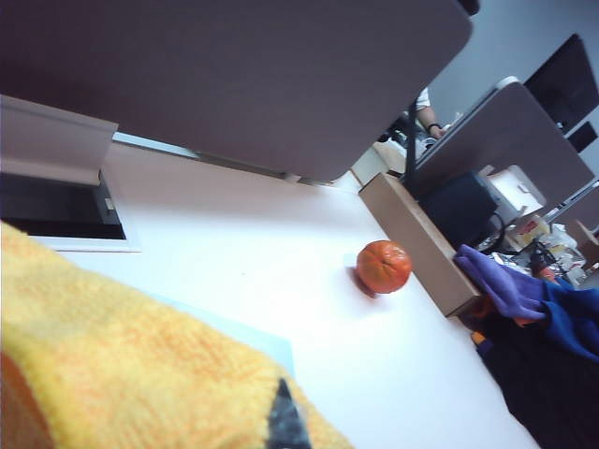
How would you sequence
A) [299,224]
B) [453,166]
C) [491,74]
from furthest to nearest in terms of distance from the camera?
[491,74]
[453,166]
[299,224]

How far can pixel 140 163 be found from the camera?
495 millimetres

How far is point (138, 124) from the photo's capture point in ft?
1.544

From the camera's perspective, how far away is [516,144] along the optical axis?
1029 millimetres

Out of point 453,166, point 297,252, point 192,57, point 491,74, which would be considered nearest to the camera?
point 192,57

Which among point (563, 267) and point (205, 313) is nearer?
point (205, 313)

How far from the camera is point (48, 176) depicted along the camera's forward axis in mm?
399

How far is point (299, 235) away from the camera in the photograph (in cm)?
61.8

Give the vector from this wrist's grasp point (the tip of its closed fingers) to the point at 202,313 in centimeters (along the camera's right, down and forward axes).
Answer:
(-8.4, 4.0, 28.2)

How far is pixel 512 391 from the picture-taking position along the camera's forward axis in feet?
2.236

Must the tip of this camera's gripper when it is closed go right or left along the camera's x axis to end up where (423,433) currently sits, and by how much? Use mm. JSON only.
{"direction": "right", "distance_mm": 141}

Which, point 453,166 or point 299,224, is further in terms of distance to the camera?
point 453,166

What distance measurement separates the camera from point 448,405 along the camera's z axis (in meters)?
0.561

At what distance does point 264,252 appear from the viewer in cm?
53.0

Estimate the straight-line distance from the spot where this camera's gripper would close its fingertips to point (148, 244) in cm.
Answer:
35.2

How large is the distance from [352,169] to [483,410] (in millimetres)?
548

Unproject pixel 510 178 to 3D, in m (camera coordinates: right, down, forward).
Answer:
(0.497, -0.116, 1.045)

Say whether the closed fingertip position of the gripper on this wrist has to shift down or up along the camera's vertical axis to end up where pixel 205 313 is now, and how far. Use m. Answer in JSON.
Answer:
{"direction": "down", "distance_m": 0.041}

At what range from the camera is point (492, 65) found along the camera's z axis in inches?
125.93

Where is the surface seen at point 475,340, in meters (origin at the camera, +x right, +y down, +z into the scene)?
(0.296, 0.202, 0.751)

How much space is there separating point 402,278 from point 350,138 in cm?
24.1

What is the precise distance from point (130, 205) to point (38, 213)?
0.295 ft

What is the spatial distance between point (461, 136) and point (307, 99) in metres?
0.465

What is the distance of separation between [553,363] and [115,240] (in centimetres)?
68.7

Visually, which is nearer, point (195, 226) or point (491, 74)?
point (195, 226)

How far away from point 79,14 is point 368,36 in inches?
12.53

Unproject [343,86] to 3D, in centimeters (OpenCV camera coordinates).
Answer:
(4.8, -18.8, 57.5)
